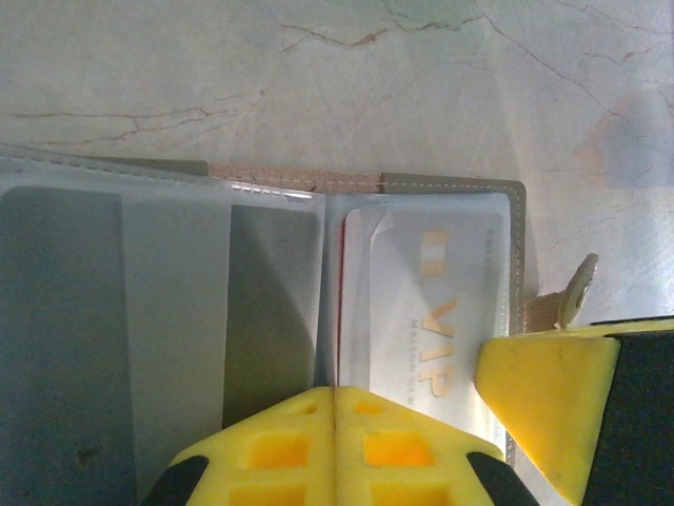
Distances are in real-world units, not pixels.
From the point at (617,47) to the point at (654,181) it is 3 inches.
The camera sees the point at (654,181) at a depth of 8 inches.
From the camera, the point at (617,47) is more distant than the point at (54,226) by 4 inches.
